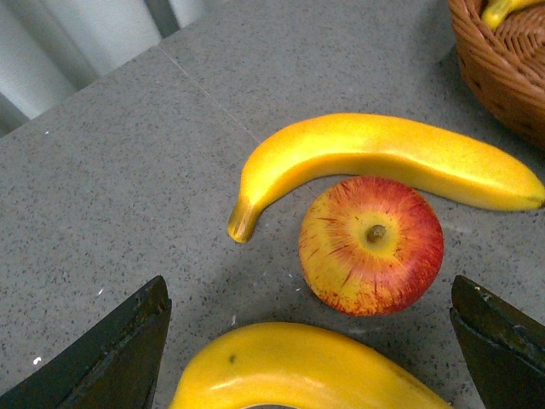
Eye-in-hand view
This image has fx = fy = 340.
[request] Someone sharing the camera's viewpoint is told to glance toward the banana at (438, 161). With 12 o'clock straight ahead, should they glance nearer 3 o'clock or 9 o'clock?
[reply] 3 o'clock
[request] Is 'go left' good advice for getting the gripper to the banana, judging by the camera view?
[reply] no
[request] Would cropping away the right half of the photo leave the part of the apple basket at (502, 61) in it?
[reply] no
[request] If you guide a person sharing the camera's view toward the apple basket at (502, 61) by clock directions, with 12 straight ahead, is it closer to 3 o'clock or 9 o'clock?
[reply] 3 o'clock
